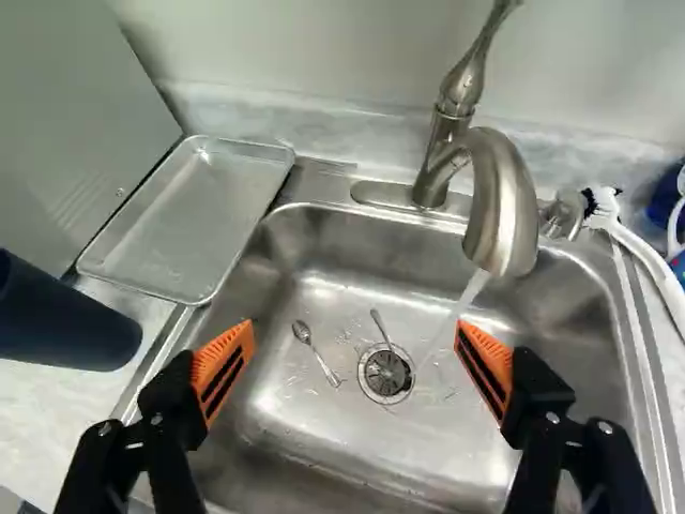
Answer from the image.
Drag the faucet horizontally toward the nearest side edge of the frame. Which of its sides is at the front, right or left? Right
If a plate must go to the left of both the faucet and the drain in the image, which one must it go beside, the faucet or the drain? The drain
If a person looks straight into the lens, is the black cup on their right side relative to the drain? Yes
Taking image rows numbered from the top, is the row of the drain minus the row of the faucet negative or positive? Positive
